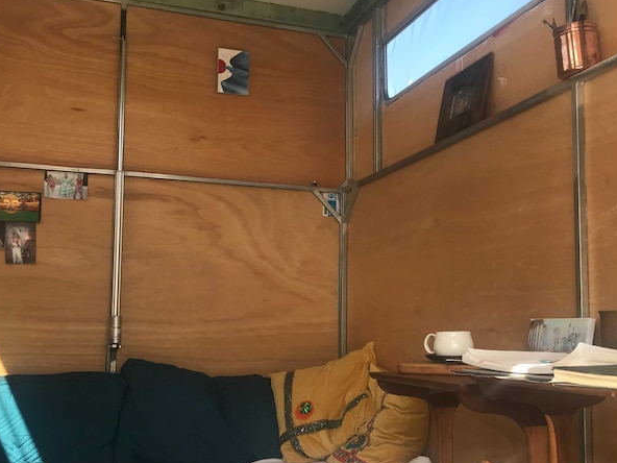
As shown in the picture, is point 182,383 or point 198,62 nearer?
point 182,383

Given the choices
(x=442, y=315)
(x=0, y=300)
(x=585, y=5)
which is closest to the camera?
(x=585, y=5)

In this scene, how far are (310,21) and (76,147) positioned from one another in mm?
1351

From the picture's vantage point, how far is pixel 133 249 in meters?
3.19

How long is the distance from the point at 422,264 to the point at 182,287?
1203 mm

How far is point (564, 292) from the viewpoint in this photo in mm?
1881

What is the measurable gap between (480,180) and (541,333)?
2.12ft

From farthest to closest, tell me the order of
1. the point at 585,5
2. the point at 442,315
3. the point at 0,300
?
the point at 0,300, the point at 442,315, the point at 585,5

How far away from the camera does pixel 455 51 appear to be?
2.60 m

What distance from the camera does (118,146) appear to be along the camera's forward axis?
324cm

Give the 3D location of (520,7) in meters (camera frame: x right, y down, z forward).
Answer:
(0.70, -0.74, 2.21)

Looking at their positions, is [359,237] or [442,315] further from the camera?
[359,237]

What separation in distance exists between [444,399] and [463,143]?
94 centimetres

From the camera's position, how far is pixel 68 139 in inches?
126

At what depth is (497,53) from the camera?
7.59 feet

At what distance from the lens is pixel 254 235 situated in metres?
3.38

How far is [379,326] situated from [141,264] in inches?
45.4

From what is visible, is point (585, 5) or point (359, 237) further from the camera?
point (359, 237)

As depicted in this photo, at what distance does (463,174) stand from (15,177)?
1968mm

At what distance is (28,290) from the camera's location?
3.04 meters

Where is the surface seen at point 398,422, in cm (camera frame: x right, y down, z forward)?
(34, 73, 250)

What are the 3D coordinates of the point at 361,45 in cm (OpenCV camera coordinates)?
(28, -97, 352)

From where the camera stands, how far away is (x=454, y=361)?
6.00 feet
